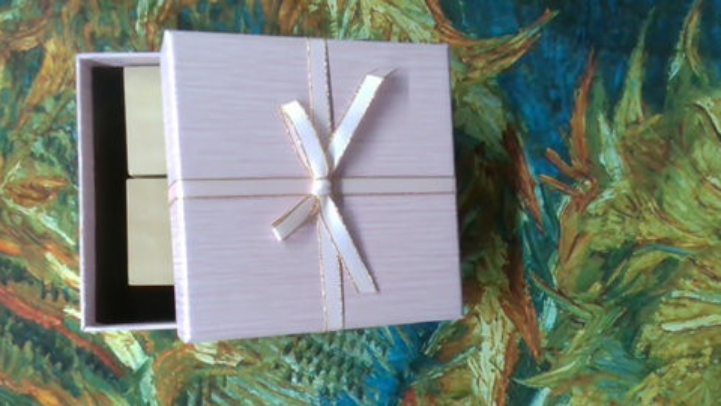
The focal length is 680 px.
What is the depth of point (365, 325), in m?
0.35
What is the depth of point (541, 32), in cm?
42.8
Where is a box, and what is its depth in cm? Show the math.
Pixel: (263, 280)
Endpoints: (266, 36), (272, 333)
Size in pixels = √((272 − 266)² + (333 − 36)²) = 297 px
Real size ≈ 14.8 cm
Depth = focal length × real size / size in pixels = 680 × 14.8 / 297 = 33.9 cm
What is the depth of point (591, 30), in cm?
42.8
